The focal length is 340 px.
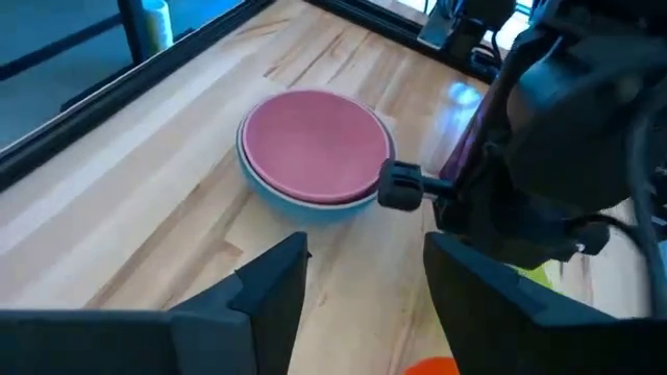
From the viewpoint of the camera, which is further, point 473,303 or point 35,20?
point 35,20

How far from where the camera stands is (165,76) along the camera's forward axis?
0.46m

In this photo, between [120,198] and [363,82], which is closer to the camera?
[120,198]

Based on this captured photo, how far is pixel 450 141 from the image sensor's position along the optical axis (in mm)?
526

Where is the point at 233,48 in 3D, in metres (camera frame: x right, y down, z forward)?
(-0.164, -0.230, 0.537)

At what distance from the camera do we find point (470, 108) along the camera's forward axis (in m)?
0.59

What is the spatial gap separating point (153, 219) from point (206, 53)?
0.29 m

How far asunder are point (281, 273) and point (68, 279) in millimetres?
315

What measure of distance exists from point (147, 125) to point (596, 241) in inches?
18.52

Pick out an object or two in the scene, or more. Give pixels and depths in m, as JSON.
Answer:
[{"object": "pink bowl", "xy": [311, 144], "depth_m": 0.393}, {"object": "pale blue bowl", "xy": [297, 203], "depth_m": 0.314}]

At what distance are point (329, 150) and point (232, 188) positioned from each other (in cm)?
11.9

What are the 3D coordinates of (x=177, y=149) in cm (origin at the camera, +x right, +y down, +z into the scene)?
(-18.8, -5.0, 39.8)

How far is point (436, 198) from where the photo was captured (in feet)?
0.95

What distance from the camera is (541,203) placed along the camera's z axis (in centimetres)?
21.4

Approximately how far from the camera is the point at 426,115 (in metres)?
0.55

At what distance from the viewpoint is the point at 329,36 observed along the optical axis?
0.62 meters

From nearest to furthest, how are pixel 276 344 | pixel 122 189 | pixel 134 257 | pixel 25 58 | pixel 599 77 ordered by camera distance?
1. pixel 276 344
2. pixel 599 77
3. pixel 134 257
4. pixel 122 189
5. pixel 25 58

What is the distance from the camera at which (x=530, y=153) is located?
0.17m
